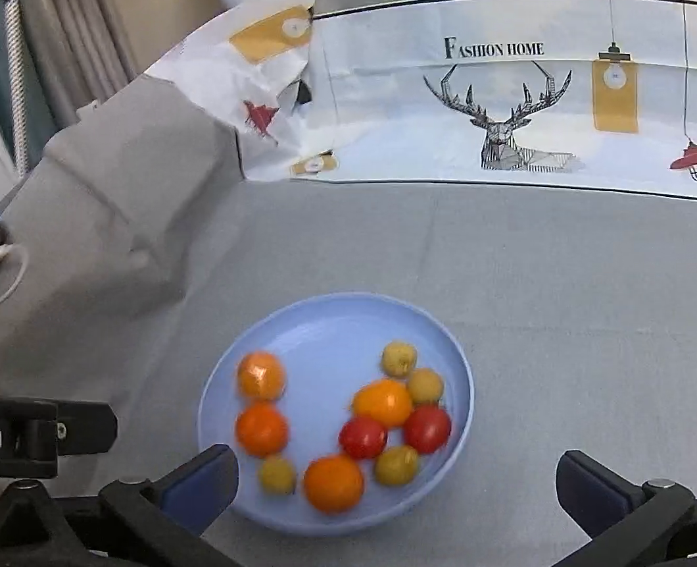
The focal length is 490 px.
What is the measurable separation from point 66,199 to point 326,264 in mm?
255

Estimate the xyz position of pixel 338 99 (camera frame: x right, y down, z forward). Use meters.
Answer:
(-0.017, -0.260, 0.663)

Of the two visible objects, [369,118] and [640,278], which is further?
[369,118]

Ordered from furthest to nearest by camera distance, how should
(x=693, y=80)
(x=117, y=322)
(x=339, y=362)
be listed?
(x=693, y=80) > (x=117, y=322) > (x=339, y=362)

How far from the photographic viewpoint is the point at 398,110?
0.649 metres

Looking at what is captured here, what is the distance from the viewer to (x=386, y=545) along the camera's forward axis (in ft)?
0.872

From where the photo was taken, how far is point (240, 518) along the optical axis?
11.67 inches

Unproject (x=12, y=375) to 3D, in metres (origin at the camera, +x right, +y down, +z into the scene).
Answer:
(-0.252, 0.059, 0.298)

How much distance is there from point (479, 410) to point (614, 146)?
1.327 ft

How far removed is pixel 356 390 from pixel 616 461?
0.190 metres

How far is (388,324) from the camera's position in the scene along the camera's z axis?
0.381m

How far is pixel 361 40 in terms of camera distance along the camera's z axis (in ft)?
1.982

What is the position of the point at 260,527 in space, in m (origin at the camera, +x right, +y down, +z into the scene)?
(-0.060, 0.156, 0.289)

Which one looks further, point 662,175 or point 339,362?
point 662,175

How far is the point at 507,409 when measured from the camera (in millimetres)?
321

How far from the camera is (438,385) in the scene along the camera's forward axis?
0.323 m

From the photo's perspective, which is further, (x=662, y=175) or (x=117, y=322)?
(x=662, y=175)

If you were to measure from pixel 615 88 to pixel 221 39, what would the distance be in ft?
1.644

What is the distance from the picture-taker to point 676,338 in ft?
1.066

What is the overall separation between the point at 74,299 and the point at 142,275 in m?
0.078

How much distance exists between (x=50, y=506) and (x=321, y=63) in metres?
0.662

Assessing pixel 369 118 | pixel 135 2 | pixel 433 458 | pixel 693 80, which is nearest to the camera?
pixel 433 458

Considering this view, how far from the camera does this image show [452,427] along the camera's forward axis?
30.2cm
